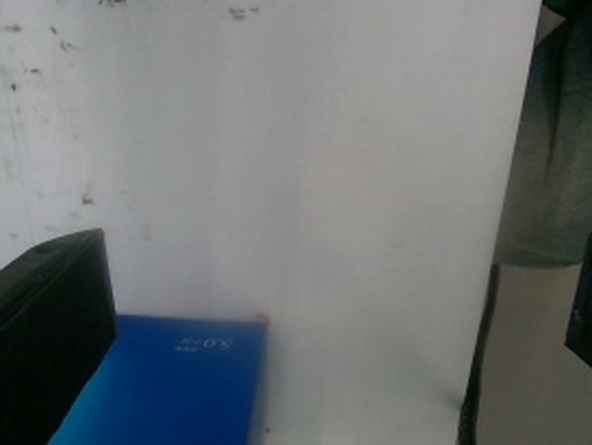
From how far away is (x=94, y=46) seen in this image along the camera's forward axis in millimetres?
265

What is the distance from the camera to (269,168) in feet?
0.936

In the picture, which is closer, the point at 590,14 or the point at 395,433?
the point at 395,433

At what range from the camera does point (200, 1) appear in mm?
257

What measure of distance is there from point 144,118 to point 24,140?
0.247 feet

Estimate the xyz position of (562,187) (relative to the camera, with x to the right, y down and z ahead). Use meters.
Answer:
(0.222, -0.029, 0.392)

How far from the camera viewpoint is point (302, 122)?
276 mm

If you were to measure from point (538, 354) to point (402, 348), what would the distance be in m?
0.926

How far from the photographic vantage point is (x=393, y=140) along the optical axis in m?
0.279

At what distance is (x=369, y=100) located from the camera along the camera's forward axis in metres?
0.272

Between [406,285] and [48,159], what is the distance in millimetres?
238

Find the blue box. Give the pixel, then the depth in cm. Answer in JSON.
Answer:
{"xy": [157, 402], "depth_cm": 24.1}

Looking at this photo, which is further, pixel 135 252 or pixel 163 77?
pixel 135 252

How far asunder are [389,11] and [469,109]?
0.234ft

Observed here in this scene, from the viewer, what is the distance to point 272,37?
0.861 feet

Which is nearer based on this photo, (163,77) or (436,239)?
(163,77)

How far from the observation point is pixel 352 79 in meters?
0.268

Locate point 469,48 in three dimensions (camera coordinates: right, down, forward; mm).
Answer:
(96, -96, 262)
